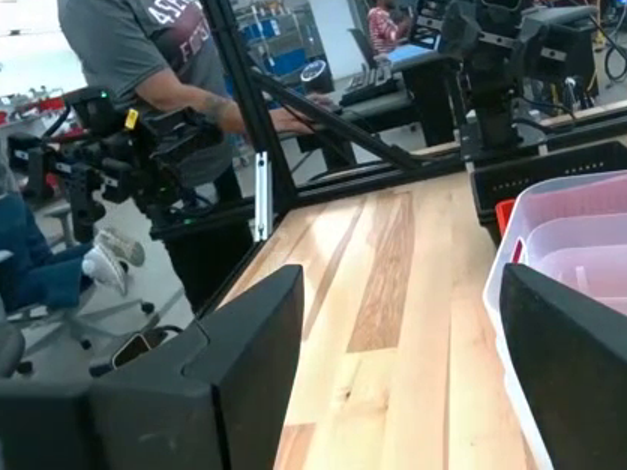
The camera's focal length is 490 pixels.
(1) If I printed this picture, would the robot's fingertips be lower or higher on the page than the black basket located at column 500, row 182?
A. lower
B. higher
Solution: A
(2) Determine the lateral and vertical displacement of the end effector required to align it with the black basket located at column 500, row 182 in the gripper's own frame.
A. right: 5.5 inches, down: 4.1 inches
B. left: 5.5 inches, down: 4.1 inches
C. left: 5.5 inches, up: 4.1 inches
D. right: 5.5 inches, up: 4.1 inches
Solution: A
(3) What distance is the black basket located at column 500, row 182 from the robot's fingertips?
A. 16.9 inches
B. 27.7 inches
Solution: A
